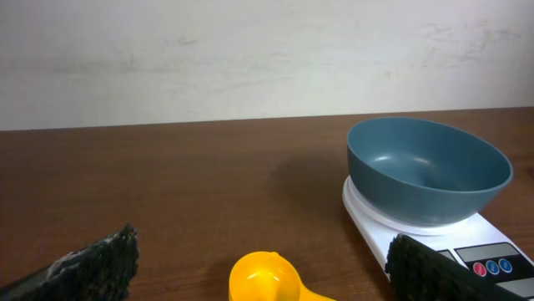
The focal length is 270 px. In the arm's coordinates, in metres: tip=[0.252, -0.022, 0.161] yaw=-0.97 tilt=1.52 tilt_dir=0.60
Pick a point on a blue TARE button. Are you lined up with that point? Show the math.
Blue TARE button: at (505, 266)
Where the gripper would land, going straight down: below the image
Error right in the image ≈ 0.240 m
Error up in the image ≈ 0.115 m
Image right, in the arm's axes = (cos(yaw), sin(yaw)) = (cos(-0.97), sin(-0.97)) = (0.565, -0.825)
Image up, in the arm's axes = (-sin(yaw), cos(yaw)) = (0.825, 0.565)
Move = error right × image right + error up × image up = 0.240 × (0.565, -0.825) + 0.115 × (0.825, 0.565) = (0.230, -0.133) m
Target = tip + move = (0.252, -0.022) + (0.230, -0.133) = (0.482, -0.155) m
Length of the move = √(0.230² + (-0.133)²) = 0.266 m
Lined up (within 0.02 m)? 0.266 ≥ 0.02, so no
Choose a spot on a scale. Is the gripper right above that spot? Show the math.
Scale: at (468, 241)
Where the gripper would land, going straight down: below the image
Error right in the image ≈ 0.219 m
Error up in the image ≈ 0.143 m
Image right, in the arm's axes = (cos(yaw), sin(yaw)) = (cos(-0.97), sin(-0.97)) = (0.565, -0.825)
Image up, in the arm's axes = (-sin(yaw), cos(yaw)) = (0.825, 0.565)
Move = error right × image right + error up × image up = 0.219 × (0.565, -0.825) + 0.143 × (0.825, 0.565) = (0.242, -0.100) m
Target = tip + move = (0.252, -0.022) + (0.242, -0.100) = (0.494, -0.122) m
Length of the move = √(0.242² + (-0.100)²) = 0.262 m
Lined up (within 0.02 m)? 0.262 ≥ 0.02, so no
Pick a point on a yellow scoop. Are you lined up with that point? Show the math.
Yellow scoop: at (264, 275)
Where the gripper would land, going straight down: below the image
Error right in the image ≈ -0.003 m
Error up in the image ≈ 0.098 m
Image right, in the arm's axes = (cos(yaw), sin(yaw)) = (cos(-0.97), sin(-0.97)) = (0.565, -0.825)
Image up, in the arm's axes = (-sin(yaw), cos(yaw)) = (0.825, 0.565)
Move = error right × image right + error up × image up = -0.003 × (0.565, -0.825) + 0.098 × (0.825, 0.565) = (0.079, 0.058) m
Target = tip + move = (0.252, -0.022) + (0.079, 0.058) = (0.331, 0.036) m
Length of the move = √(0.079² + 0.058²) = 0.098 m
Lined up (within 0.02 m)? 0.098 ≥ 0.02, so no
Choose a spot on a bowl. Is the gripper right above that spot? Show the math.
Bowl: at (430, 172)
Where the gripper would land, going straight down: below the image
Error right in the image ≈ 0.222 m
Error up in the image ≈ 0.242 m
Image right, in the arm's axes = (cos(yaw), sin(yaw)) = (cos(-0.97), sin(-0.97)) = (0.565, -0.825)
Image up, in the arm's axes = (-sin(yaw), cos(yaw)) = (0.825, 0.565)
Move = error right × image right + error up × image up = 0.222 × (0.565, -0.825) + 0.242 × (0.825, 0.565) = (0.325, -0.046) m
Target = tip + move = (0.252, -0.022) + (0.325, -0.046) = (0.577, -0.068) m
Length of the move = √(0.325² + (-0.046)²) = 0.328 m
Lined up (within 0.02 m)? 0.328 ≥ 0.02, so no
